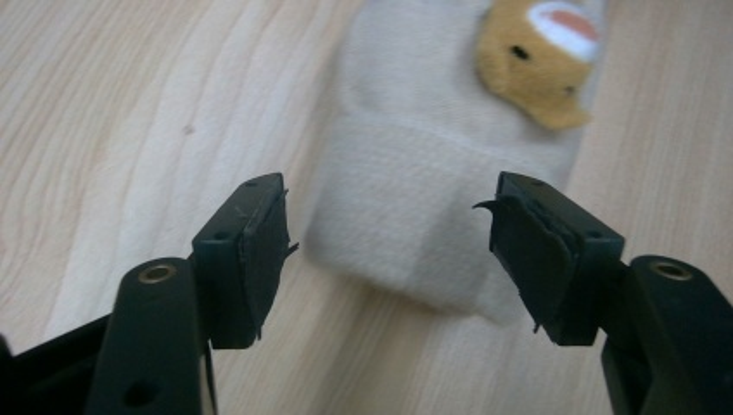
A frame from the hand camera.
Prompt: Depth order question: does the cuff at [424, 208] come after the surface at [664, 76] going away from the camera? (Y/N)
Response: N.

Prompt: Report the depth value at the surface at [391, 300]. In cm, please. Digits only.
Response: 14.0

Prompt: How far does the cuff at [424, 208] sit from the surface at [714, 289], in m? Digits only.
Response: 0.072

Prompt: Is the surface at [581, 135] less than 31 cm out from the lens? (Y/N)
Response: Y.

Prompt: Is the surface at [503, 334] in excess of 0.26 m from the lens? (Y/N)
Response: N.

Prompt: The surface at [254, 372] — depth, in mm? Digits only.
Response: 131

